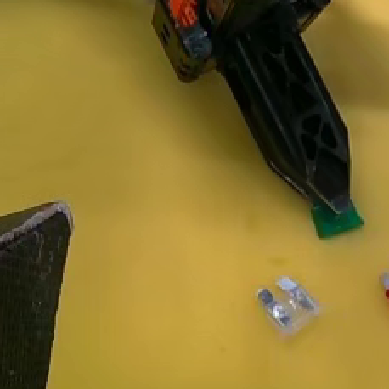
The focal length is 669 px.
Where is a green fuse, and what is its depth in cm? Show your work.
Pixel: (335, 217)
Edges: (313, 220), (362, 220)
Size in pixels = 362 - 313 = 49 px
True size ≈ 2.0 cm
Distance = focal length × true size / size in pixels = 669 × 2.0 / 49 = 27.3 cm
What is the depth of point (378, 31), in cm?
32.7
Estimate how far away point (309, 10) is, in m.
0.253
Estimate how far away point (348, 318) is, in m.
0.240
